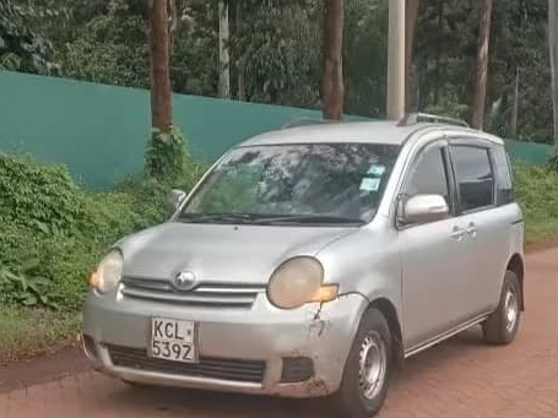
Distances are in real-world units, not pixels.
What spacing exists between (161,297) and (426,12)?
28.8m

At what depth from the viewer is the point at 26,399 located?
5.93 meters

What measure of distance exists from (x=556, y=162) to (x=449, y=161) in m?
20.9

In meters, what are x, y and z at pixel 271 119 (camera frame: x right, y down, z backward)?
(-0.12, -1.51, -15.63)

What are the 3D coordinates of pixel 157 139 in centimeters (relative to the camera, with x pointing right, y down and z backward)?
(-155, -89, -1186)

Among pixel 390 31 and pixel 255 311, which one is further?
pixel 390 31

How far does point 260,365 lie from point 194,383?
421mm

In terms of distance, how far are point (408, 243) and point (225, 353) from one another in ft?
4.97

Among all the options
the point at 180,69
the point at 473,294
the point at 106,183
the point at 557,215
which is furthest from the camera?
the point at 180,69

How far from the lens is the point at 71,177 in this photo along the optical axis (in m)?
11.4

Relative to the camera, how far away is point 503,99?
143 feet

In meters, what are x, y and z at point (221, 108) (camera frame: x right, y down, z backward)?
(-0.91, -1.58, -14.63)

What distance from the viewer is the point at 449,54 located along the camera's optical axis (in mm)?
33647

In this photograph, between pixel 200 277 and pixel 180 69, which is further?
pixel 180 69

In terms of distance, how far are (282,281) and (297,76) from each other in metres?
19.4

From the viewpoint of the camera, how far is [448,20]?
32310 millimetres

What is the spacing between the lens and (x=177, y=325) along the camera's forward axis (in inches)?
199

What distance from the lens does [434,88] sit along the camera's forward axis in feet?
127

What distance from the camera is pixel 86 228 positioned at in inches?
391

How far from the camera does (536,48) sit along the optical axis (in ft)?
115

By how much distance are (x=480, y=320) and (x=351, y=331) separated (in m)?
2.44

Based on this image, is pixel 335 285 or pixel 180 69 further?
pixel 180 69

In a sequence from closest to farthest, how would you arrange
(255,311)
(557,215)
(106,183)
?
(255,311) < (106,183) < (557,215)
